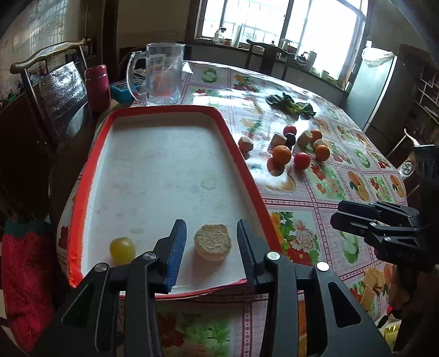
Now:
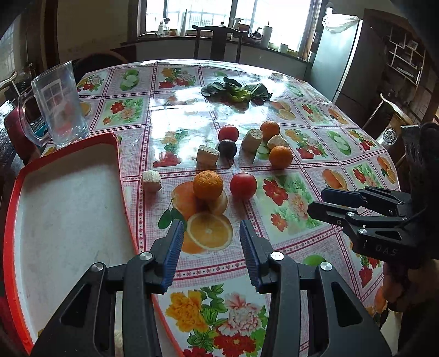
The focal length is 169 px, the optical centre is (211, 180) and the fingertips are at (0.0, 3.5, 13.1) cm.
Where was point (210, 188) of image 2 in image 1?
[286, 155]
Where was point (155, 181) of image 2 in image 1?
[251, 143]
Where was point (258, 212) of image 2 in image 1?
[309, 179]
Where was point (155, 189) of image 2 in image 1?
[248, 149]
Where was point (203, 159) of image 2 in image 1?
[276, 141]
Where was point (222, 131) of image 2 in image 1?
[286, 128]
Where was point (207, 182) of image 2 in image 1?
[284, 150]
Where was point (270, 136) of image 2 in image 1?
[316, 139]
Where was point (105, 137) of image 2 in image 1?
[205, 109]
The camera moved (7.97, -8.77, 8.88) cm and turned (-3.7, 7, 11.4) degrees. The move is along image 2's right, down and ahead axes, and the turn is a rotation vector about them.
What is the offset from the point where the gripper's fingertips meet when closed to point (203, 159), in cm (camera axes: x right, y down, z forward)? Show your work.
Same point in image 1: (276, 141)
Lens distortion: too large to triangulate
Depth: about 22.0 cm
Right of the camera = (x - centre x) * depth / focal length = (203 - 211) * 22.0 / 169 = -1.0 cm
Down from the camera = (y - centre y) * depth / focal length = (159 - 180) * 22.0 / 169 = -2.7 cm
From the fingertips = (right, down, depth) - fingertips = (-1.0, -2.7, 22.0) - (0.0, 3.5, 13.1) = (-1.0, -6.2, 8.9) cm
Between the fingers? no
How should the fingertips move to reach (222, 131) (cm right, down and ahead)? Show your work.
Same point in image 1: (286, 128)
Lens distortion: too large to triangulate
Depth: about 24.7 cm
Right of the camera: about 1.7 cm
Down from the camera: about -7.4 cm
From the fingertips = (right, down, depth) - fingertips = (1.7, -7.4, 24.7) - (0.0, 3.5, 13.1) = (1.7, -10.9, 11.6) cm
Between the fingers? no
